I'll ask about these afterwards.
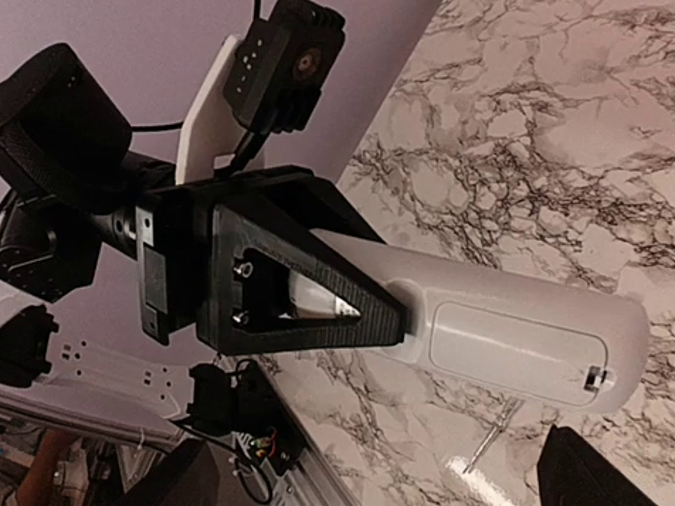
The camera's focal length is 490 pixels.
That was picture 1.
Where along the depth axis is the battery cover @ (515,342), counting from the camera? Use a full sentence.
Looking through the camera, the battery cover @ (515,342) is about 15.2 cm away.
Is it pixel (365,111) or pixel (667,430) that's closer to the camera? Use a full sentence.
Of pixel (365,111) and pixel (667,430), the camera is closer to pixel (667,430).
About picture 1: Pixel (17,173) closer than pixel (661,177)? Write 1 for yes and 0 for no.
1
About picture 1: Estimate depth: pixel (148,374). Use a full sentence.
The camera is separated from pixel (148,374) by 54.1 cm.
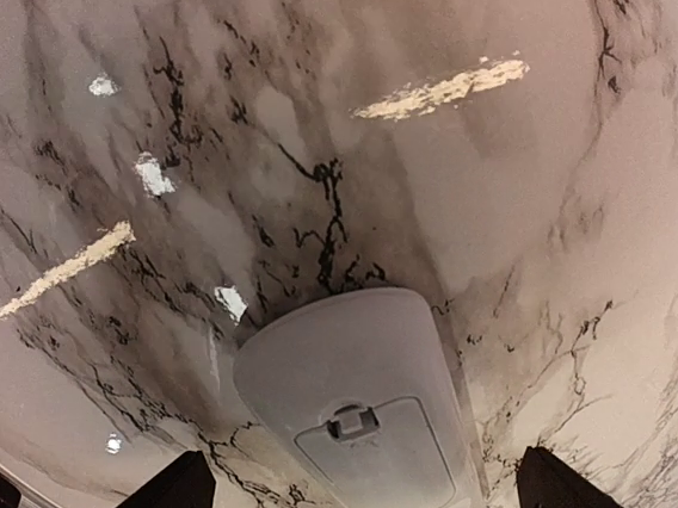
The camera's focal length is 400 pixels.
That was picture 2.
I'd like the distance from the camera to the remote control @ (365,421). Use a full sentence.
The depth of the remote control @ (365,421) is 7.5 cm.
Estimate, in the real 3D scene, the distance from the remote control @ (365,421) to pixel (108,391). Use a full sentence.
The 3D distance between the remote control @ (365,421) and pixel (108,391) comes to 7.1 cm.
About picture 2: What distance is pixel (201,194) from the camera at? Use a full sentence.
From the lens, pixel (201,194) is about 7.2 cm away.
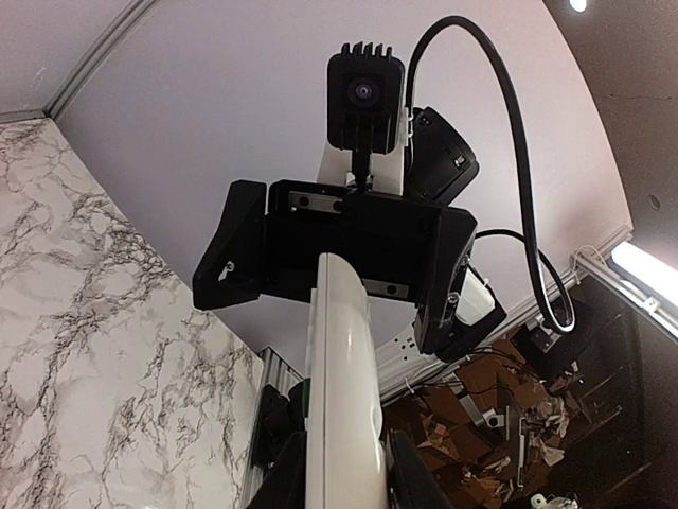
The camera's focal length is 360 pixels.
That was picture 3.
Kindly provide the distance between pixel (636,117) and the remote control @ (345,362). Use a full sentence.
Taking depth into account, pixel (636,117) and the remote control @ (345,362) are 263.8 cm apart.
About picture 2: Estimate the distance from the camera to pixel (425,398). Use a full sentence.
Looking through the camera, pixel (425,398) is about 7.9 cm away.
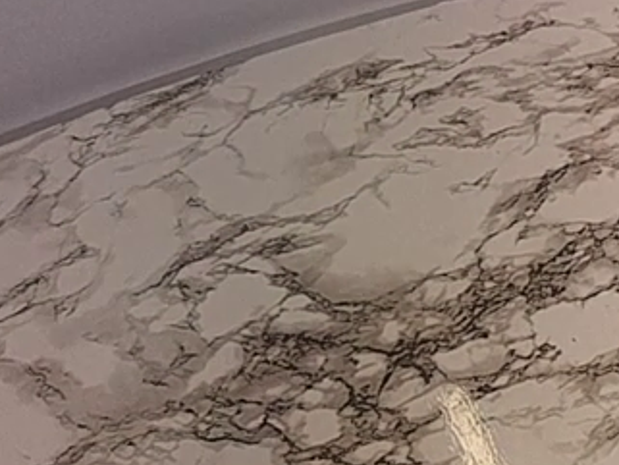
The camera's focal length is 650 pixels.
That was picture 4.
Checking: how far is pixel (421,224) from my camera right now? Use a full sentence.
The range from the camera to pixel (421,224) is 40.7 cm.
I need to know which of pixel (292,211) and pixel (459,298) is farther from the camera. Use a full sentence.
Measured from the camera, the farther of pixel (292,211) and pixel (459,298) is pixel (292,211).
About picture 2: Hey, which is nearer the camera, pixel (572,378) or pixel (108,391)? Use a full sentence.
Looking at pixel (572,378) and pixel (108,391), the camera sits closer to pixel (108,391).
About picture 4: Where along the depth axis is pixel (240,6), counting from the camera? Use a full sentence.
From where the picture was taken, pixel (240,6) is about 56.0 cm away.
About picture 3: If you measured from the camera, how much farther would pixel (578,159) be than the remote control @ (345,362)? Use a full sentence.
From the camera, pixel (578,159) is more distant than the remote control @ (345,362) by 56.2 cm.
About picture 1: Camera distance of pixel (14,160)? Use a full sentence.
Relative to the camera, pixel (14,160) sits at a depth of 19.4 cm.
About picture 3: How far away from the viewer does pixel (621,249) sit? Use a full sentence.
By my estimate, pixel (621,249) is 61.9 cm from the camera.
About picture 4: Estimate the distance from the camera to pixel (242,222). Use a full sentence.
Pixel (242,222) is at a depth of 44.0 cm.
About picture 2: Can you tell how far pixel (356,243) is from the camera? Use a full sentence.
The camera sees pixel (356,243) at a depth of 8.1 cm.
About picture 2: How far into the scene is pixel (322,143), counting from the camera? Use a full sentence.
The camera is separated from pixel (322,143) by 7.1 cm.
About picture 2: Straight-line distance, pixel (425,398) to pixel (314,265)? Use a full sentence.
The direct distance between pixel (425,398) and pixel (314,265) works out to 3.6 cm.
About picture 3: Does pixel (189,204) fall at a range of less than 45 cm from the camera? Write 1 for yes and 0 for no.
0
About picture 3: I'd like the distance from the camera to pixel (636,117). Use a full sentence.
The distance between the lens and pixel (636,117) is 166.4 cm.
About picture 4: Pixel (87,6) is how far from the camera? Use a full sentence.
The estimated depth of pixel (87,6) from the camera is 52.4 cm.
